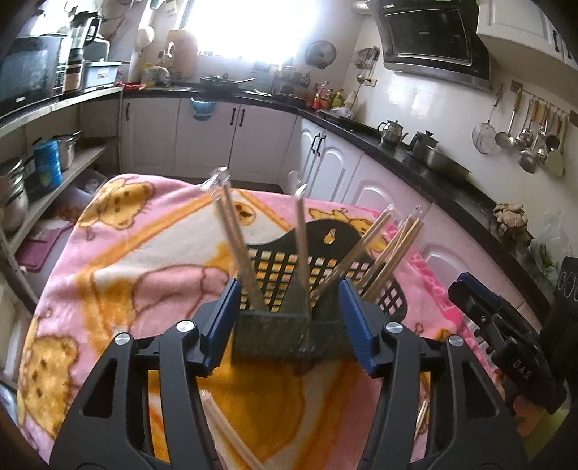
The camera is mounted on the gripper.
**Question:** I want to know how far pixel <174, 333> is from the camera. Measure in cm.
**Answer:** 6.8

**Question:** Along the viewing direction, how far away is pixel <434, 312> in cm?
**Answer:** 36.5

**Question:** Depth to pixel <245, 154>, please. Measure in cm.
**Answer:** 152.2

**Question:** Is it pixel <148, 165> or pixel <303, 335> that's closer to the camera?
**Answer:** pixel <303, 335>

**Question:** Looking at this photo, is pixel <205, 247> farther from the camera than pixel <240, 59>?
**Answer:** no

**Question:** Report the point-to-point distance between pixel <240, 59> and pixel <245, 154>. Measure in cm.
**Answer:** 95.1

